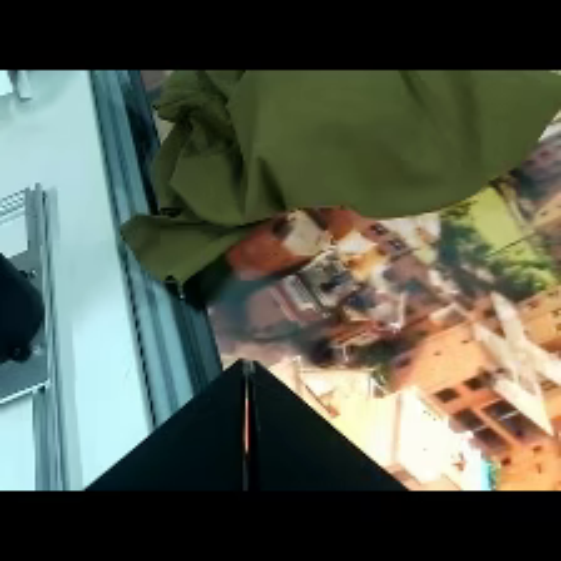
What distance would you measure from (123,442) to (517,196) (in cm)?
40.3

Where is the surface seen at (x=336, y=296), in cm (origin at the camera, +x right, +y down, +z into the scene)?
(8.2, -1.3, 50.5)

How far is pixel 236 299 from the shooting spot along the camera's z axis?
54.0 cm

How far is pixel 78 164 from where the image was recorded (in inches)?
30.02

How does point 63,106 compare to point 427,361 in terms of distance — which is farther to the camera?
point 63,106

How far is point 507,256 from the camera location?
0.474m

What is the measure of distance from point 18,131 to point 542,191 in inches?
28.32

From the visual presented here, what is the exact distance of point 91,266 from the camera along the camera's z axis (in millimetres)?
632

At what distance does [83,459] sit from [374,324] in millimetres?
270

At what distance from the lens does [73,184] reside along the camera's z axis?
2.421ft

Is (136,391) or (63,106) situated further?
(63,106)

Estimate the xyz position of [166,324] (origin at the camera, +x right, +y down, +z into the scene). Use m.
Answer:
(-0.074, 0.012, 0.550)

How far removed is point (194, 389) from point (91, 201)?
326 millimetres

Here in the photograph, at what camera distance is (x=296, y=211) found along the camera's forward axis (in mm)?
583

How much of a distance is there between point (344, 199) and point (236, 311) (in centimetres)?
14.5

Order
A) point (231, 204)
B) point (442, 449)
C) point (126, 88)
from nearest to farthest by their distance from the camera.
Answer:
point (442, 449) < point (231, 204) < point (126, 88)

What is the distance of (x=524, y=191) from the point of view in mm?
509

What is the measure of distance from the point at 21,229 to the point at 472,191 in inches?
20.18

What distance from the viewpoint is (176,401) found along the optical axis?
1.613ft

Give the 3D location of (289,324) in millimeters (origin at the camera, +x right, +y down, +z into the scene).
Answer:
(40, 11, 503)

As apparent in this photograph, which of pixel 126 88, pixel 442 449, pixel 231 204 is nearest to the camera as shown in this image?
pixel 442 449

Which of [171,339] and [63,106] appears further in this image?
[63,106]

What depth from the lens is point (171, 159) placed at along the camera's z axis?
2.199 ft
